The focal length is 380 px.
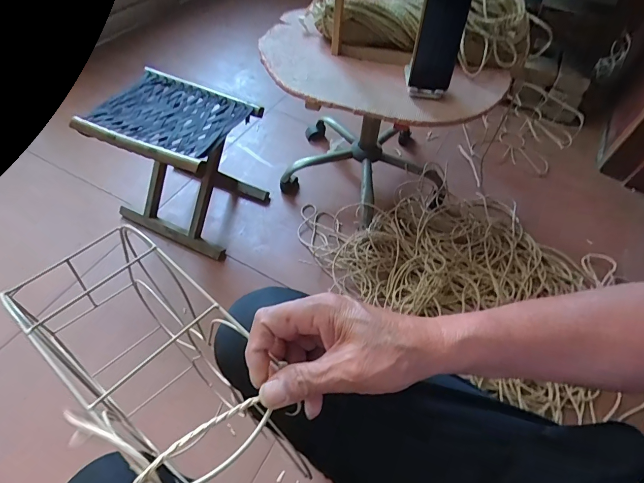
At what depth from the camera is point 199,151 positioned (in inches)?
28.97

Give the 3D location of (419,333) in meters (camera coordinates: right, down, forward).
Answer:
(0.072, 0.068, 0.280)

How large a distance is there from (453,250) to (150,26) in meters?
1.514

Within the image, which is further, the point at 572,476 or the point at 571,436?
the point at 571,436

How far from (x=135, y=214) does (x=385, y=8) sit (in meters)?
0.758

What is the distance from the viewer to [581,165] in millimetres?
1247

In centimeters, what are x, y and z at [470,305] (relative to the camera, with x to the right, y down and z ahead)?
(34.8, 14.9, 88.2)

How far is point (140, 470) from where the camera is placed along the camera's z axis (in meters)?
0.239

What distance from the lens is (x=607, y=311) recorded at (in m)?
0.310

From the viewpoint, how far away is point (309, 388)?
0.872 ft

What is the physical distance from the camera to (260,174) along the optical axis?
1142 millimetres

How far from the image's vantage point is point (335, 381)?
261 millimetres

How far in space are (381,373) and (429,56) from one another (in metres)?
0.626

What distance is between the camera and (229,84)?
1.305m

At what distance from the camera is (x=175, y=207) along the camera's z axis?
103.2 centimetres

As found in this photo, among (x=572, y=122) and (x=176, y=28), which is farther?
(x=176, y=28)

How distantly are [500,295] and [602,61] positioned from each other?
1080 millimetres

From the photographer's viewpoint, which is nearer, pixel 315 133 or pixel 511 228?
pixel 511 228

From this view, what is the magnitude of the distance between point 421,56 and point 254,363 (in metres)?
0.649

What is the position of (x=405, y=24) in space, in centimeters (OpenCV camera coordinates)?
(15.2, -39.5, 68.5)

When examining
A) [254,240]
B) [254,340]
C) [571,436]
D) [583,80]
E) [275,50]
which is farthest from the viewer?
[583,80]

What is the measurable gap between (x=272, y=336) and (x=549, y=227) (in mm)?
1276

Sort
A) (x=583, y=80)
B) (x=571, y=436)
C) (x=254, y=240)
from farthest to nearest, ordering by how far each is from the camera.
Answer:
(x=583, y=80), (x=254, y=240), (x=571, y=436)
